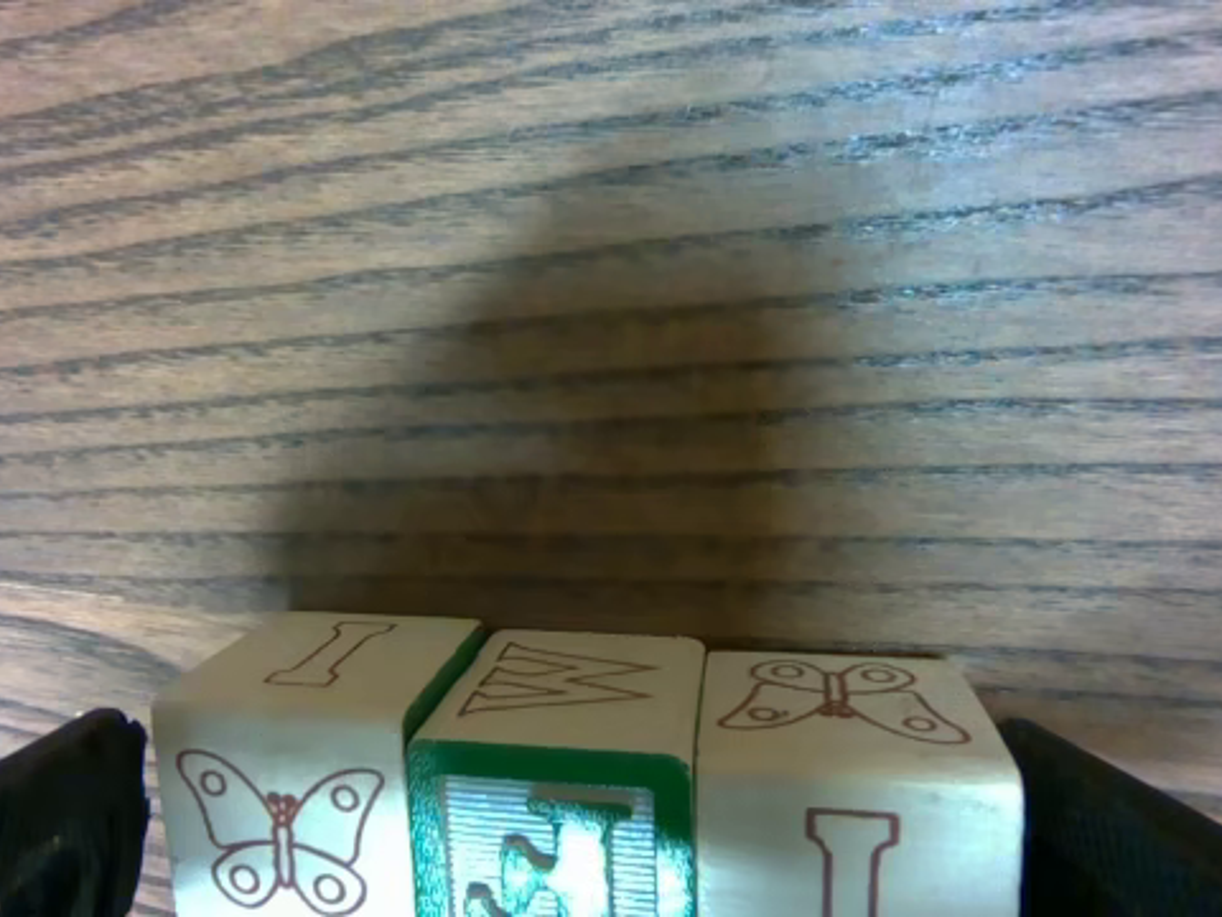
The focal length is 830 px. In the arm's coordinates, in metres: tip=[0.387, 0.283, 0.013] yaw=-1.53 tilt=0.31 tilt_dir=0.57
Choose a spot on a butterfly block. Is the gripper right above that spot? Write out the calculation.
Butterfly block: pixel (856, 773)
Going straight down, the gripper lands at: (579, 758)
Gap right in the image: about 0.027 m
Gap up in the image: about 0.010 m
Image right, in the arm's axes = (cos(yaw), sin(yaw)) = (cos(-1.53), sin(-1.53)) = (0.041, -0.999)
Image up, in the arm's axes = (-sin(yaw), cos(yaw)) = (0.999, 0.041)
Move = gap right * image right + gap up * image up = 0.027 * (0.041, -0.999) + 0.010 * (0.999, 0.041) = (0.011, -0.027) m
Goal = tip + move = (0.387, 0.283) + (0.011, -0.027) = (0.398, 0.256) m
Length of the move = sqrt(0.011^2 + (-0.027)^2) = 0.029 m
Lined up (within 0.02 m)? 0.029 >= 0.02, so no
